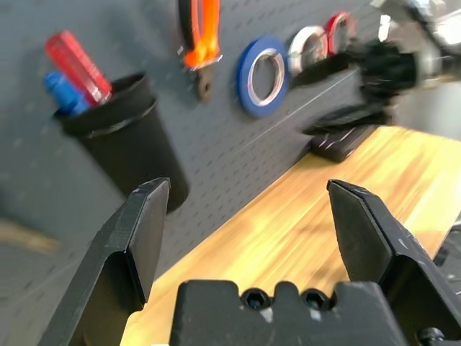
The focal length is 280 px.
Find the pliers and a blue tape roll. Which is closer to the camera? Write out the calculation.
Pliers: pixel (202, 47), depth ~ 31.9 cm
Blue tape roll: pixel (263, 43), depth ~ 41.7 cm
Depths: 31.9 < 41.7
Closer to the camera: pliers
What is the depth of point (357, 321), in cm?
5.7
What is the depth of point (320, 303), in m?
0.064
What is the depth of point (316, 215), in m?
0.495
